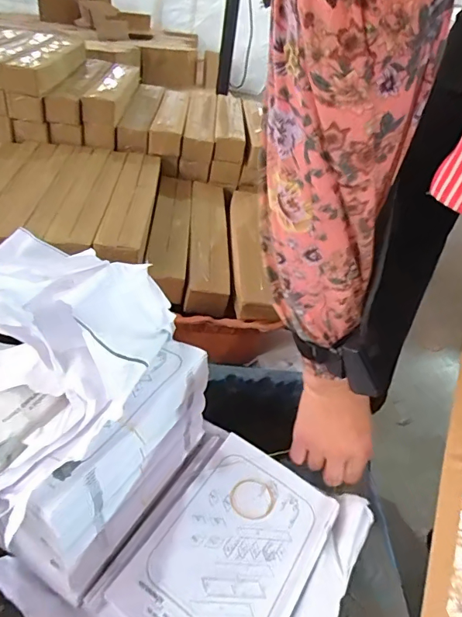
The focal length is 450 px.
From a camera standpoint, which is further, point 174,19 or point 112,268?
point 174,19

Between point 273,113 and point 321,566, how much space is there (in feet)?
1.396

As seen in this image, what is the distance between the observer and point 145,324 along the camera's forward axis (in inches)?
18.40

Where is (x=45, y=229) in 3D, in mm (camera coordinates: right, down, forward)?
(-306, -132, 735)

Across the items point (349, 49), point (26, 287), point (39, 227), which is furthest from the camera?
point (39, 227)

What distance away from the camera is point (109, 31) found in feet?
6.057

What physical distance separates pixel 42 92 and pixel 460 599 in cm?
111.2

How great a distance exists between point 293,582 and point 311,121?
1.366 ft

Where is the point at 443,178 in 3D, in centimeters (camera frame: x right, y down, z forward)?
(22.8, -14.1, 46.9)

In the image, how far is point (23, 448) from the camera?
1.269 feet

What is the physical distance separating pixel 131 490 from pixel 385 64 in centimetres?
42.0

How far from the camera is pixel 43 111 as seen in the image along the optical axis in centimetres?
95.9

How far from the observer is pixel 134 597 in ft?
1.389

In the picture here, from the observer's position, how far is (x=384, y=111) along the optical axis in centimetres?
26.5

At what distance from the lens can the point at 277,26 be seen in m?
0.253

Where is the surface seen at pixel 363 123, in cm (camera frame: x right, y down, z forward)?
(7.9, -11.1, 25.8)

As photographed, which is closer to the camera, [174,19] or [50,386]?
[50,386]

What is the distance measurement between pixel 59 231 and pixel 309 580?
1.982 feet

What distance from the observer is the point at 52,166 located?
0.938m

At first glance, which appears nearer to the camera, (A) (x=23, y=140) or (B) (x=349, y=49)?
(B) (x=349, y=49)

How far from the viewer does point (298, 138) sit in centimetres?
28.9

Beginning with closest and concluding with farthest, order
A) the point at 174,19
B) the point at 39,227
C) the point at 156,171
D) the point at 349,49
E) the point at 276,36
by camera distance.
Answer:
the point at 349,49 < the point at 276,36 < the point at 39,227 < the point at 156,171 < the point at 174,19

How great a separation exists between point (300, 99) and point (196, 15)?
2.503m
